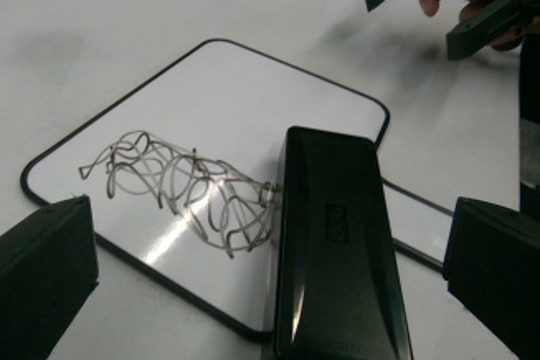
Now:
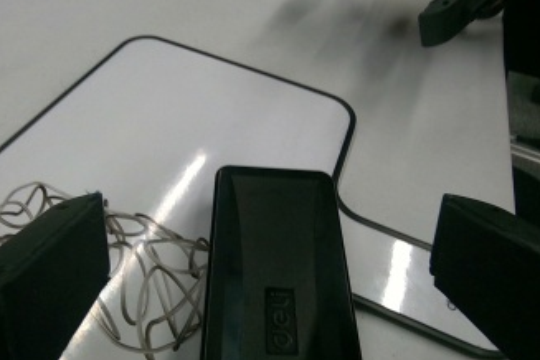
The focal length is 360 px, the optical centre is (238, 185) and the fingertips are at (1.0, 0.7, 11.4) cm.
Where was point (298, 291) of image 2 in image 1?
[349, 208]
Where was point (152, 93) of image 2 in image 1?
[228, 80]
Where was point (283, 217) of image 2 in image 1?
[338, 162]
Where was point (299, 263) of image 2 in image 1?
[350, 191]
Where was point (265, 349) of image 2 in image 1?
[325, 237]
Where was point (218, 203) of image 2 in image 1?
[289, 148]
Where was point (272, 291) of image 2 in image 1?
[330, 206]
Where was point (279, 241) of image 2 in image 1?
[335, 176]
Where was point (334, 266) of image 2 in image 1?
[375, 197]
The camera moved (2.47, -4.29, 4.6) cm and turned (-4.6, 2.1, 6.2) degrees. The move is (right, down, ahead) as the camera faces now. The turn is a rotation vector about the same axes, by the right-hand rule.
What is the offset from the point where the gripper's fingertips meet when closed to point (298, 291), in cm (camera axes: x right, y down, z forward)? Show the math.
Match in image 1: (349, 208)
Lens distortion: small
Corrected for the turn = (349, 208) rotated by (4.6, -2.1, -6.2) degrees = (335, 168)
Parallax in y = 168 − 291 = -123 px
Pixels from centre = 168 − 185 = -17 px
Depth = (focal length × move down − pixels from centre × move ahead) / parallax = (360 × (-4.29) − (-17) × 4.6) / (-123) = (-1544.4 − (-78.2)) / (-123) = -1466.2 / (-123) = 11.9 cm
Right of the camera = (x − centre x) × depth / focal length = (298 − 238) × 11.9 / 360 = 2.0 cm
Down from the camera = (y − centre y) × depth / focal length = (291 − 185) × 11.9 / 360 = 3.5 cm
Offset = (right, down, depth) − fingertips = (2.0, 3.5, 11.9) − (1.0, 0.7, 11.4) = (1.0, 2.8, 0.5) cm
Between the fingers? no
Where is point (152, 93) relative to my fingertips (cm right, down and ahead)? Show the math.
Match in image 1: (228, 80)
Lens distortion: small
Corrected for the turn = (228, 80) rotated by (4.6, -2.1, -6.2) degrees = (201, 50)
Parallax in x = 201 − 152 = 49 px
Pixels from centre = 201 − 238 = -37 px
Depth = (focal length × move right − pixels from centre × move ahead) / parallax = (360 × 2.47 − (-37) × 4.6) / 49 = (889.2 − (-170.2)) / 49 = 1059.4 / 49 = 21.6 cm
Right of the camera = (x − centre x) × depth / focal length = (152 − 238) × 21.6 / 360 = -5.2 cm
Down from the camera = (y − centre y) × depth / focal length = (93 − 185) × 21.6 / 360 = -5.5 cm
Offset = (right, down, depth) − fingertips = (-5.2, -5.5, 21.6) − (1.0, 0.7, 11.4) = (-6.2, -6.2, 10.2) cm
Between the fingers? no
